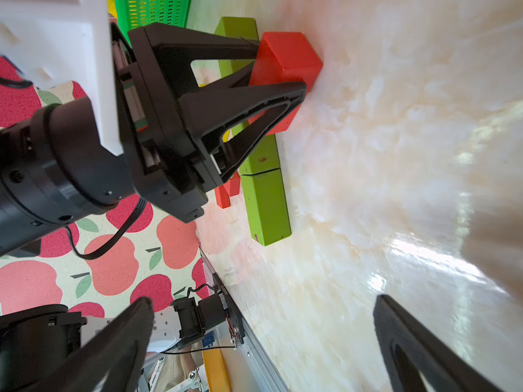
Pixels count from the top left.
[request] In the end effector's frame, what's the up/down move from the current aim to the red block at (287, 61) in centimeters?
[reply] 8.5 cm up
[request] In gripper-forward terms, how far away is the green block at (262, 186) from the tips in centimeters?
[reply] 11.6 cm
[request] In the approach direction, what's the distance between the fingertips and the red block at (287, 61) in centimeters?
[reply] 8.3 cm
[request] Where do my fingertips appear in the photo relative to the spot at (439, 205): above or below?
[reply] Below
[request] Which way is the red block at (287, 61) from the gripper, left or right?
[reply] Right
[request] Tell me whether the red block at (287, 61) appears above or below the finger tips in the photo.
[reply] Above
